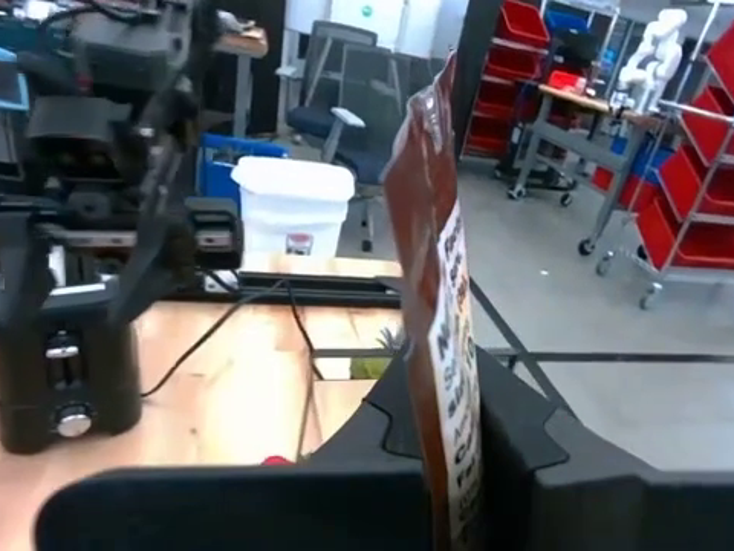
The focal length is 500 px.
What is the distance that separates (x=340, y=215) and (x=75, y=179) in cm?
161.1

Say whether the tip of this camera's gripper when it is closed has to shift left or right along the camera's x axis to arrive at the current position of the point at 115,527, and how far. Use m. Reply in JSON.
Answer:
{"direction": "left", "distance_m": 0.036}

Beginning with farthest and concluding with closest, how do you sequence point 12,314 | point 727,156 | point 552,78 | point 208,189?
point 552,78
point 727,156
point 208,189
point 12,314

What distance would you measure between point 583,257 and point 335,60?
6.959 feet

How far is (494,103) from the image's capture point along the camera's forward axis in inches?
180.59

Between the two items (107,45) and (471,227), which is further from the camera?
(471,227)

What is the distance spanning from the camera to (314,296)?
2.730 feet

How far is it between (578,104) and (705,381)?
252.3cm

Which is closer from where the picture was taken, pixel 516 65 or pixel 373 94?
pixel 373 94

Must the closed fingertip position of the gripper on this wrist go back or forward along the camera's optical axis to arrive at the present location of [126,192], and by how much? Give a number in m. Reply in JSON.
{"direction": "forward", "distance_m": 0.231}

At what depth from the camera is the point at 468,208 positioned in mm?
3895

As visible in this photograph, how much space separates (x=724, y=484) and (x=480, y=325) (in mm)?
2397

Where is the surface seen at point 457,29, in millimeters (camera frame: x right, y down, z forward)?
(850, -2279, 4553)

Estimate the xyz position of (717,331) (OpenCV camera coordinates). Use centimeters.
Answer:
(202.0, 32.2, 270.6)

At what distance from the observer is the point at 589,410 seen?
1906 mm

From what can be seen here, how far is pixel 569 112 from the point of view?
13.373 ft

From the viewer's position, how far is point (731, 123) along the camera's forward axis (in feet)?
7.97

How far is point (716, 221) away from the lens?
2667mm

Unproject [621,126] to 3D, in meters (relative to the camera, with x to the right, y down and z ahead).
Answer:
(1.763, -1.031, 3.312)

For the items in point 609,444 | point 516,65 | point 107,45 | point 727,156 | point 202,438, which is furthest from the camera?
point 516,65

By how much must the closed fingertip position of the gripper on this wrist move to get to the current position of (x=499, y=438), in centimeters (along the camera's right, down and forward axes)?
(0.1, 0.4, -4.0)

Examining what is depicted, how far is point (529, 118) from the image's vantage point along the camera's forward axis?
14.465ft

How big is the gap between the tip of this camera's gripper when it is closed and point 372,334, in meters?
0.68

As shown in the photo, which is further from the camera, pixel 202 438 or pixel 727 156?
pixel 727 156

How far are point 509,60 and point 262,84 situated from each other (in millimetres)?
2344

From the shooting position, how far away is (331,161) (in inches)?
110.41

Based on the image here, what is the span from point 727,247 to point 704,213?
377 millimetres
